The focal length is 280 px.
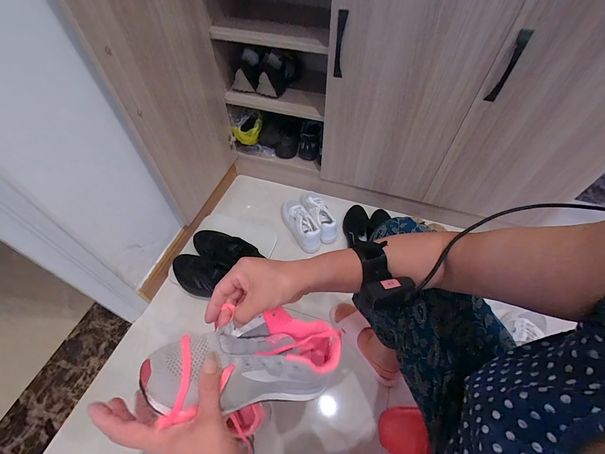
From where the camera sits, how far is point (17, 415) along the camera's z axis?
2.301 ft

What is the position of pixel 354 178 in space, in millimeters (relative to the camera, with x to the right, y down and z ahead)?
(196, -182, 1033)

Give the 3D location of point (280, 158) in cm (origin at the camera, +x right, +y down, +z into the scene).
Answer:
(-8.9, -27.7, 111.9)

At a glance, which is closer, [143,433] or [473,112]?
[143,433]

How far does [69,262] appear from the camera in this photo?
0.590 meters

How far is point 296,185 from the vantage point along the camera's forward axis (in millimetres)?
1211

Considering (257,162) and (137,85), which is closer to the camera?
(137,85)

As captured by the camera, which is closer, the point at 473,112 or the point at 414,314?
the point at 414,314

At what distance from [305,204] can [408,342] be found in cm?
68.9

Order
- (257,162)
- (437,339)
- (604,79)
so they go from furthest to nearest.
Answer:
(257,162), (604,79), (437,339)

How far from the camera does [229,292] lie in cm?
34.3

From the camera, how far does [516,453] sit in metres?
0.221

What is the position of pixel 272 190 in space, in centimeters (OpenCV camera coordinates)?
(-12.9, -15.3, 116.6)

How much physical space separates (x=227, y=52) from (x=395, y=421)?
3.779 ft

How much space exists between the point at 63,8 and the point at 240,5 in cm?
50.4

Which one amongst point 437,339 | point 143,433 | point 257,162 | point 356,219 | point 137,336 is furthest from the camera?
point 257,162

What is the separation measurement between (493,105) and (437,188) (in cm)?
30.9

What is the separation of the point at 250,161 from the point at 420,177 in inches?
26.18

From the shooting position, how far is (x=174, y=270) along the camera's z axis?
879 millimetres

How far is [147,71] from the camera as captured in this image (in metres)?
0.620

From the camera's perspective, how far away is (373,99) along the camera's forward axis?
768 mm

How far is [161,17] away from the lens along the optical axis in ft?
2.065

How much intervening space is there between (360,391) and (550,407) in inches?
23.66
